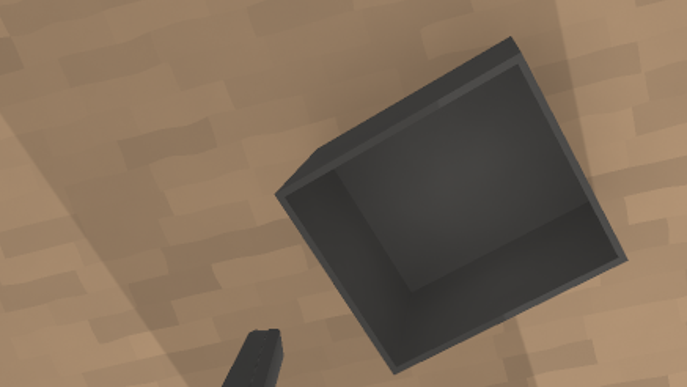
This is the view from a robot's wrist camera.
Q: lateral offset of the point at <316, 279> from the end effector's fingertips. I need it in centimetres.
Answer: 6.9 cm to the left.
Estimate the left/right move needed to align the gripper with the bin at <451, 210>. I need it in centimetres.
Answer: 0.8 cm to the left.
How far sideways must you move the gripper to be aligned with the point at <345, 195>? I need it in centimetres.
Answer: 5.3 cm to the left.
What depth would a depth sensor at the camera report for the bin at <451, 210>? I need it in centimetres.
Answer: 32.5 cm.
What lateral offset separates the point at <577, 307> from the gripper's fingertips? I need it in centimetres.
Answer: 5.0 cm to the right.
